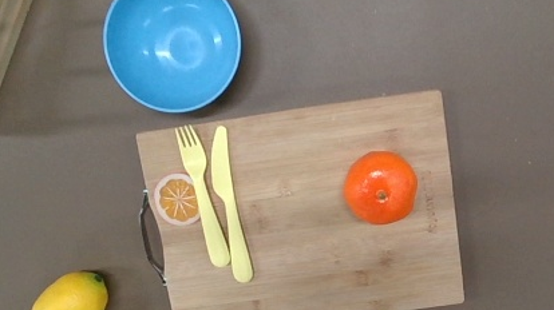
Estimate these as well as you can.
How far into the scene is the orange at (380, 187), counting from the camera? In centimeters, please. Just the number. 50
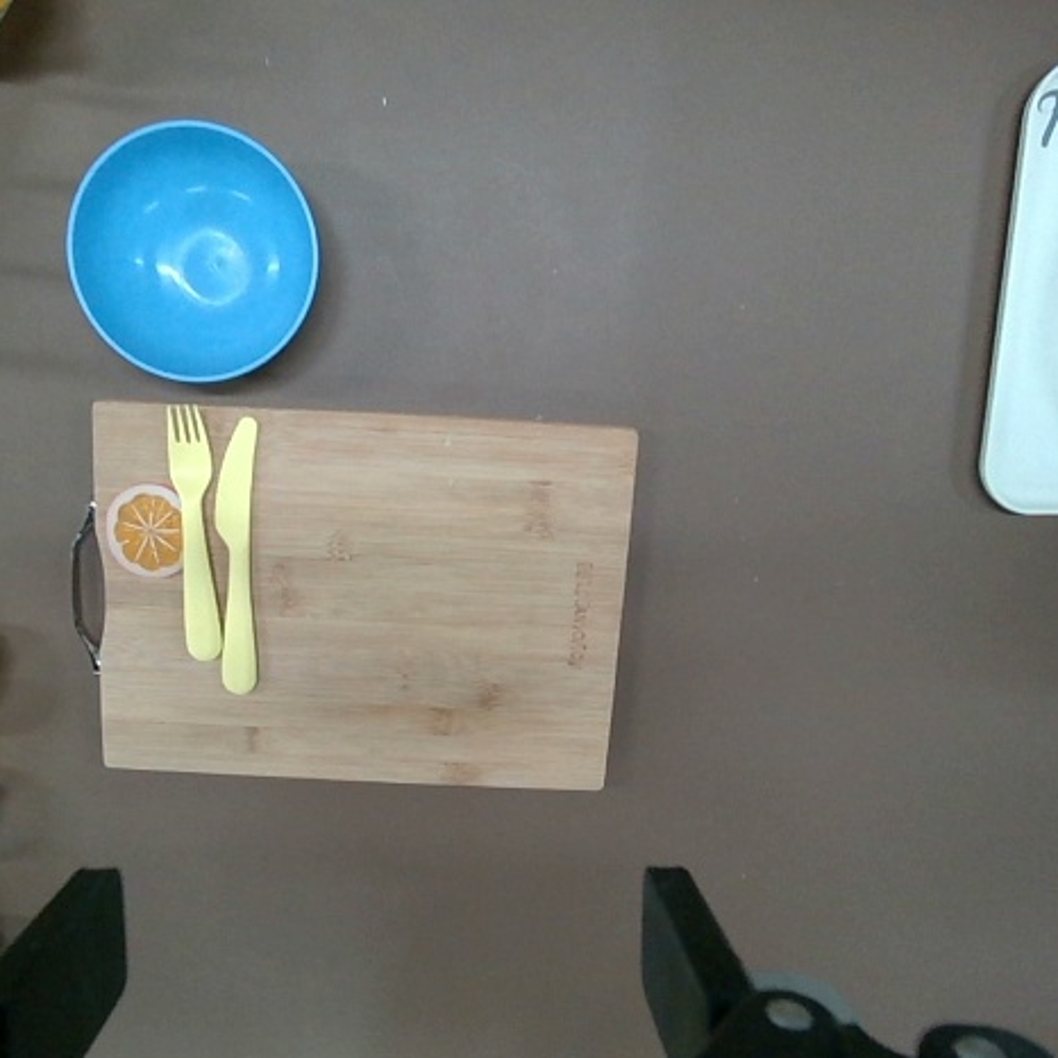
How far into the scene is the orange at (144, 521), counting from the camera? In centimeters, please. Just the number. 54
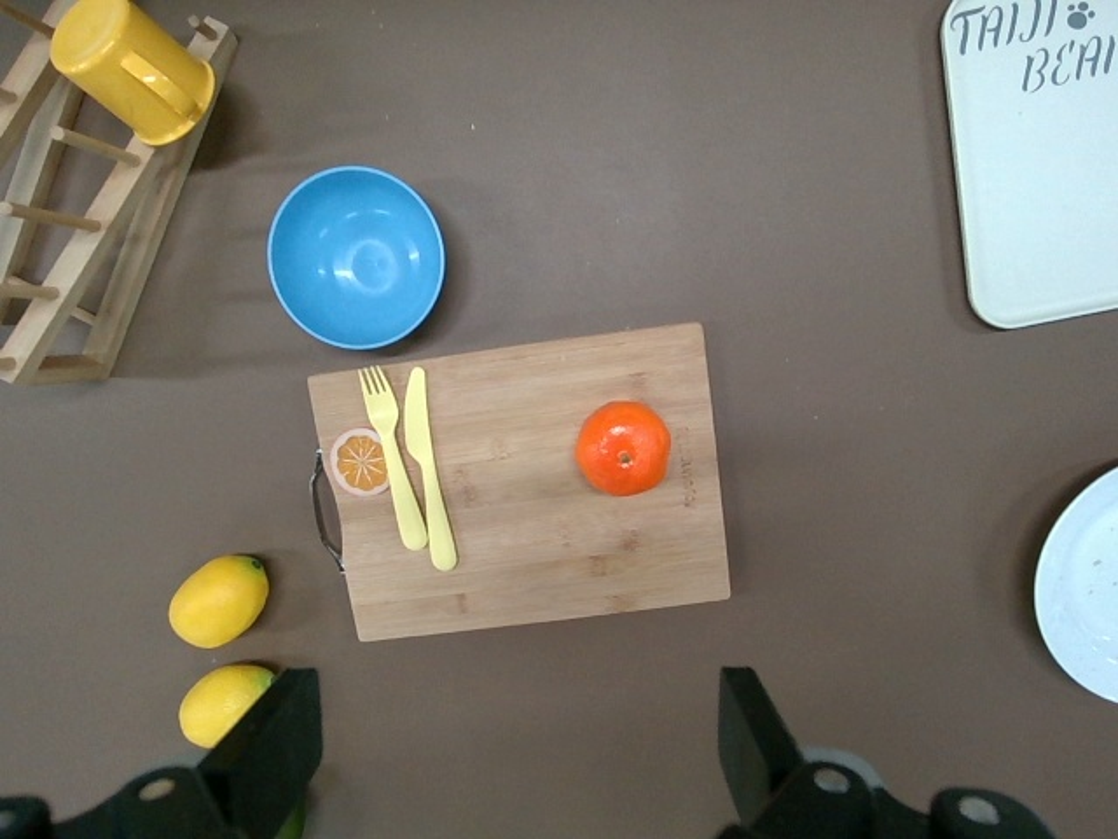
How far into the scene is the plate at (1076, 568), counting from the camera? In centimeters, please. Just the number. 57
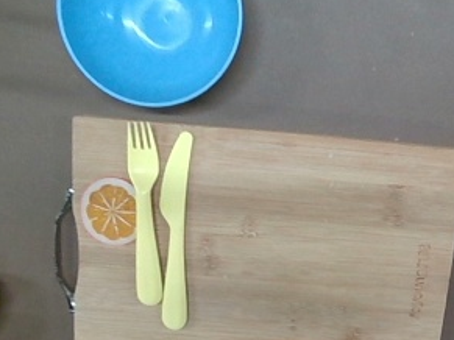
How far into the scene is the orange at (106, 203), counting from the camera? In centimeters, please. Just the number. 51
